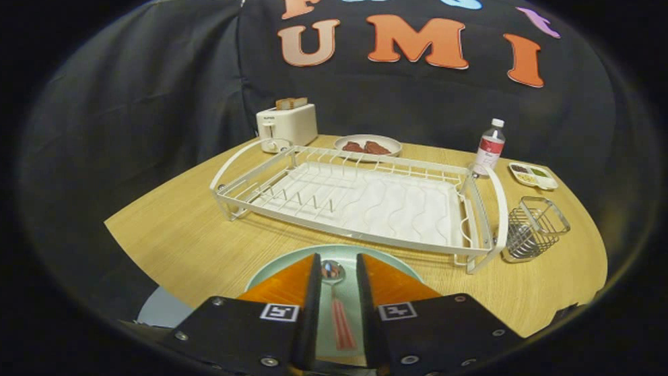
From the lens, pixel 416,220 is about 36 cm away.
In this image, the depth of the dish rack seen at 359,200 is roughly 43 cm.
Depth-wise, of the bottle seen at 489,147 and the toaster seen at 288,122, the nearer is the bottle.
In this image, the depth of pixel 327,30 is roughly 61 cm.
The camera depth at the plate seen at 339,253 is 27 cm.
Between pixel 207,272 and pixel 180,227, the one lying at greater depth is pixel 180,227.
